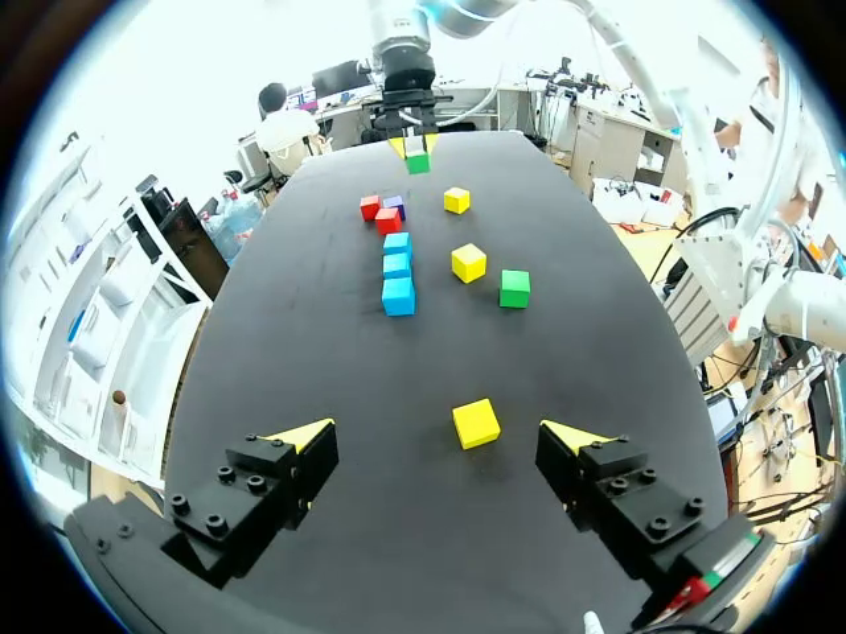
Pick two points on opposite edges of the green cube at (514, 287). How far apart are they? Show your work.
True span ≈ 3.9 cm
Endpoints: (514, 271), (514, 307)
Apparent span = 307 - 271 = 36 px
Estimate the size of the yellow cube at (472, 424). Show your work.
True span ≈ 3.1 cm
Endpoints: (457, 430), (495, 417)
Apparent span = √((495 - 457)² + (430 - 417)²) = 40 px
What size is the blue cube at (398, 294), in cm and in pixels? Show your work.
True span ≈ 3.9 cm
Endpoints: (397, 279), (400, 315)
Apparent span = √((400 - 397)² + (315 - 279)²) = 36 px
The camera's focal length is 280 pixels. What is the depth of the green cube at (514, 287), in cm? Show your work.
Distance = focal length · true span / apparent span = 280 · 3.9 / 36 = 30.3 cm
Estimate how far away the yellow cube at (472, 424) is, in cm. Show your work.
Distance = focal length · true span / apparent span = 280 · 3.1 / 40 = 21.7 cm
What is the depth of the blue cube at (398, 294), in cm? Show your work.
Distance = focal length · true span / apparent span = 280 · 3.9 / 36 = 30.3 cm
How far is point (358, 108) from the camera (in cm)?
182.9
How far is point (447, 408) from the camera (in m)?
0.24
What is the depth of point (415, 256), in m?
0.37
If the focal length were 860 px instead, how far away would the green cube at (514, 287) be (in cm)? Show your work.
Distance = focal length · true span / apparent span = 860 · 3.9 / 36 = 93.2 cm
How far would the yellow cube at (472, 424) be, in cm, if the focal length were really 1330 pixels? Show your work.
Distance = focal length · true span / apparent span = 1330 · 3.1 / 40 = 103.1 cm
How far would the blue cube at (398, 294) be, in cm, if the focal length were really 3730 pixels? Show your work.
Distance = focal length · true span / apparent span = 3730 · 3.9 / 36 = 404.1 cm
